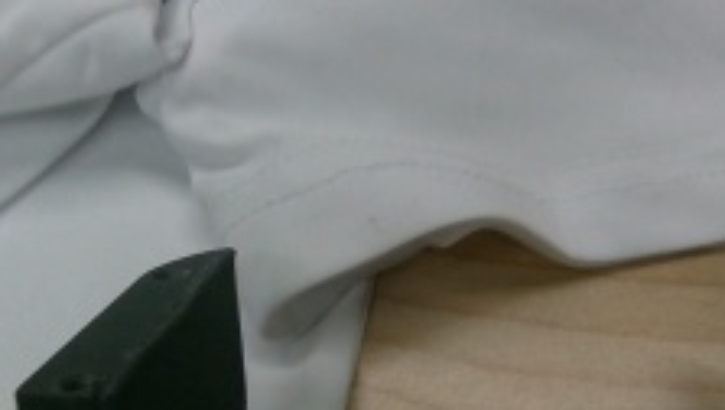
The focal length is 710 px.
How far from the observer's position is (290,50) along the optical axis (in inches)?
4.72

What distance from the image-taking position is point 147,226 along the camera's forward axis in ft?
0.415

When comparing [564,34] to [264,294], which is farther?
[564,34]

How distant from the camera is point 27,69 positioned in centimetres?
13.4

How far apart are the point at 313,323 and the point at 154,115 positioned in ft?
0.162

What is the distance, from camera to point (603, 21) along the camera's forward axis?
12.2cm

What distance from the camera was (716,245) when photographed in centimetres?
11.1

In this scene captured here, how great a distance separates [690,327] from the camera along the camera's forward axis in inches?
4.49

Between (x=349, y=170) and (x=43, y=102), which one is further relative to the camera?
(x=43, y=102)

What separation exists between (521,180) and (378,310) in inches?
1.34

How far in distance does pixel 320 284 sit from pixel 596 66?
0.206 feet

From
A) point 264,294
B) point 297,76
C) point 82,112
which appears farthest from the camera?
point 82,112

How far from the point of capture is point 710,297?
11.6 centimetres

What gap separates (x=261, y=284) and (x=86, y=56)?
0.187ft

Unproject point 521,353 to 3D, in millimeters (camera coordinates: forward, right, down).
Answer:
(116, 27, 25)

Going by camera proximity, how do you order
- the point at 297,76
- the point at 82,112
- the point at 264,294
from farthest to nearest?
the point at 82,112 > the point at 297,76 > the point at 264,294

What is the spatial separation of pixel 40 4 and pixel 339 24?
0.056 metres

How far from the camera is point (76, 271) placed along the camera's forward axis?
0.122 meters

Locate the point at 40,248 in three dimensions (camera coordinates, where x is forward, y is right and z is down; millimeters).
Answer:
(128, -55, 8)

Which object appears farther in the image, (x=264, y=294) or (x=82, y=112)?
(x=82, y=112)

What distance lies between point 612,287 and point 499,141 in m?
0.033

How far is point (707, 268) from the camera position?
0.383 feet

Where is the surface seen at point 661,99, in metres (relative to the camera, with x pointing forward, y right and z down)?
(0.120, 0.053, -0.019)
